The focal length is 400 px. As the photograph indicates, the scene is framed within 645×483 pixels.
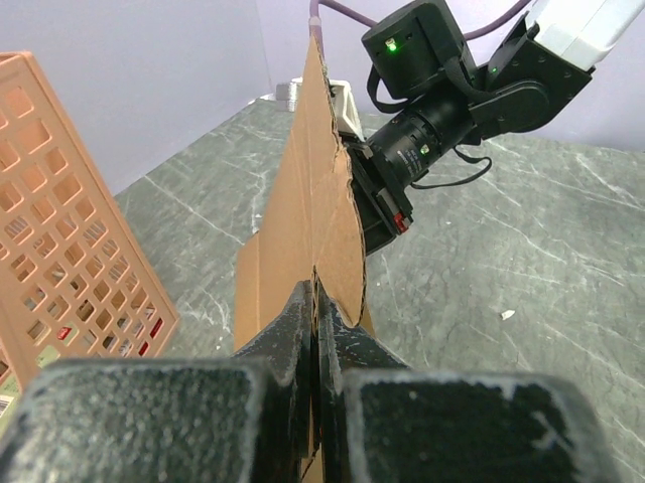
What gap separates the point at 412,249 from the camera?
18.33 inches

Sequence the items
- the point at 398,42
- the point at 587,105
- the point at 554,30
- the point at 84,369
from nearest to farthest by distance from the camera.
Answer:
the point at 84,369
the point at 554,30
the point at 398,42
the point at 587,105

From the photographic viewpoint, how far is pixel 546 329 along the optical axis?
368 mm

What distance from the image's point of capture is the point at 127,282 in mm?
349

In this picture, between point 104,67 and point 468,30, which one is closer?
point 104,67

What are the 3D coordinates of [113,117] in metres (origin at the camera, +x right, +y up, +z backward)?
(-0.324, 0.198, -0.608)

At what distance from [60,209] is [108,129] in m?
0.40

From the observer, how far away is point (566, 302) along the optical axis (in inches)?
15.25

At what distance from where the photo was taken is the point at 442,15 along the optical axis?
0.30 m

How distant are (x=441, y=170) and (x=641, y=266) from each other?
26.8cm

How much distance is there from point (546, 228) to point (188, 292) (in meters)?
0.43

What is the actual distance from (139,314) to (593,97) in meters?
0.69

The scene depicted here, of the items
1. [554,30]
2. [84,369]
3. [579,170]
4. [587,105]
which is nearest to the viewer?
[84,369]

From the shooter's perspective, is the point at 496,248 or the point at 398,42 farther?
the point at 496,248

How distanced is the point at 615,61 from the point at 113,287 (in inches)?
27.34

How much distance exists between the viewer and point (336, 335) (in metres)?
0.09

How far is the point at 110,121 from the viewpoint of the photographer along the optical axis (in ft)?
1.99

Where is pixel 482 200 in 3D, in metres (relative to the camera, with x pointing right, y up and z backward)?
(0.212, 0.057, -0.519)

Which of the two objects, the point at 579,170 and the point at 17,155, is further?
the point at 579,170

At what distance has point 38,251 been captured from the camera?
0.853 feet

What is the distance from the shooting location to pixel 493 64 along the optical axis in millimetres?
326

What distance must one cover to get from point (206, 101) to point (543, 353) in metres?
0.69

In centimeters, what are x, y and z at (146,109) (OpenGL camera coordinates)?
(-29.1, 22.5, -65.3)
